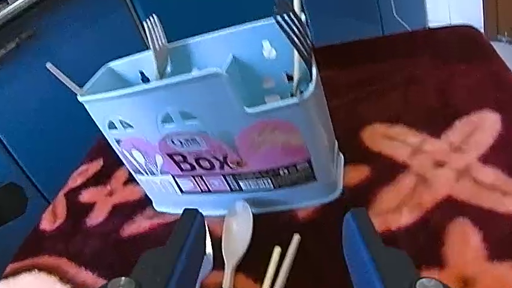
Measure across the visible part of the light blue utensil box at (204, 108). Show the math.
True size ≈ 14.2 cm
Opposite edges: (185, 40), (232, 203)
Size in the image = √((232 - 185)² + (203 - 40)²) = 170 px
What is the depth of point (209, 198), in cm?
31.3
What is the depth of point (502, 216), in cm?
21.8
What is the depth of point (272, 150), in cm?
26.6
